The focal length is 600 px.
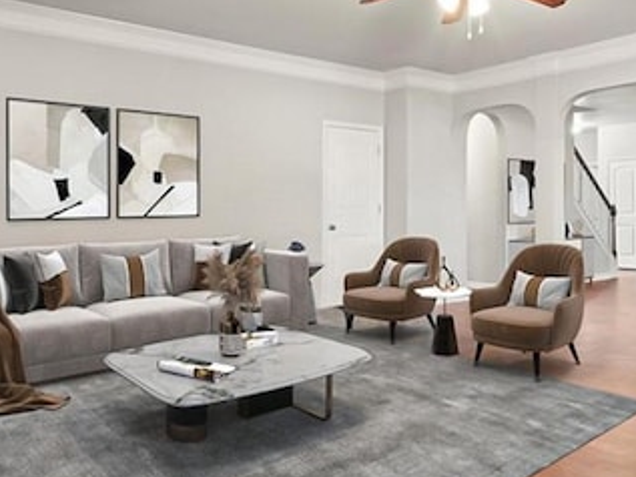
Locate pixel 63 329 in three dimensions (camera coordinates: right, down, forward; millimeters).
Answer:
(-1751, 629, 4350)

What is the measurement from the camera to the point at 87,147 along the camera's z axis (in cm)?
543

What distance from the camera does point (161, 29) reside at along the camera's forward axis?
18.7ft

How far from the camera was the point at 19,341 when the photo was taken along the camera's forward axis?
411 centimetres

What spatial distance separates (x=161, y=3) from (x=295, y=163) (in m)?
2.35

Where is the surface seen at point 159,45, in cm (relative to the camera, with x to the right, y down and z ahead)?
(-148, -184, 580)

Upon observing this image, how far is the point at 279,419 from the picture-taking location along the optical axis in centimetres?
348

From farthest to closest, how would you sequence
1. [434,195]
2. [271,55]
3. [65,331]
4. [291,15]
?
[434,195] → [271,55] → [291,15] → [65,331]

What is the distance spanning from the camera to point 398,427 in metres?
3.31

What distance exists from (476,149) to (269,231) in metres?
3.74

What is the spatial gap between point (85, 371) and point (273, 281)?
192 cm

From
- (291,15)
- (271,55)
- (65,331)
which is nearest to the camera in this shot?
(65,331)

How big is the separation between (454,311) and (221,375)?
4.21 metres

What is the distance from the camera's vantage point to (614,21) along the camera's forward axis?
5.10m

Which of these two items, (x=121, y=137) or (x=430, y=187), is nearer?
(x=121, y=137)

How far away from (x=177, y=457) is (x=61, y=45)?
3.86 meters

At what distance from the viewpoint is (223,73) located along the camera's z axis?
6.24 m

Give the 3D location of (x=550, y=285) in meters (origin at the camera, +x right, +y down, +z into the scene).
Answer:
(1.81, 0.36, 4.53)

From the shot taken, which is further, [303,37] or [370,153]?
[370,153]

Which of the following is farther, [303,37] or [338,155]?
[338,155]

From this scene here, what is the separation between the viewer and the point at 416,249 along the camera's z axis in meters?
5.86

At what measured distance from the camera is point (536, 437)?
3.12 meters

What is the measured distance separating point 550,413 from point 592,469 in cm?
72
